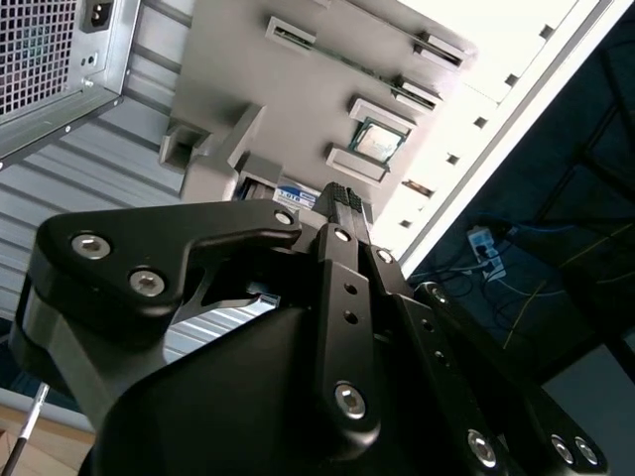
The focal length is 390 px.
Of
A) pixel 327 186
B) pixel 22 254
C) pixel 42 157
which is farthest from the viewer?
pixel 22 254

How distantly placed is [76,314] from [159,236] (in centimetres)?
2.2

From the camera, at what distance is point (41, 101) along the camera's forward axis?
10.21 inches

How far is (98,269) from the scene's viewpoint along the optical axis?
6.8cm

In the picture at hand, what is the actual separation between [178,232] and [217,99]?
284 mm

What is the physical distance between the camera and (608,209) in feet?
4.05

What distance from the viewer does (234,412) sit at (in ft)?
0.20

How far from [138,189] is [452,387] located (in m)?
0.39

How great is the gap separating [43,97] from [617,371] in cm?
183.8

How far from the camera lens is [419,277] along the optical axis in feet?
4.73

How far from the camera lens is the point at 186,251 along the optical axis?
0.08 metres

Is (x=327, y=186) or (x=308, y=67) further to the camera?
(x=308, y=67)

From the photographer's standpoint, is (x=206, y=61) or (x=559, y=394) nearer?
(x=206, y=61)

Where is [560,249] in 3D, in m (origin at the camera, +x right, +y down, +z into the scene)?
(0.833, 0.045, 1.330)

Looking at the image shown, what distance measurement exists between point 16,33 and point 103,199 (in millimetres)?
217

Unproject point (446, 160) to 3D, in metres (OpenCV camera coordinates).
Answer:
(0.123, -0.072, 0.369)

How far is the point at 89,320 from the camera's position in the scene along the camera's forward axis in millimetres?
69

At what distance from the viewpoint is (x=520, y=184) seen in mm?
1214

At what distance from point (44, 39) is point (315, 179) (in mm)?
225

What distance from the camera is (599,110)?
1076 millimetres

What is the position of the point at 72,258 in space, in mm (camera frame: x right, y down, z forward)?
(-42, 4, 68)

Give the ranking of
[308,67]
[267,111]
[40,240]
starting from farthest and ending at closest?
[267,111], [308,67], [40,240]

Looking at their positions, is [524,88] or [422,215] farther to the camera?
[422,215]
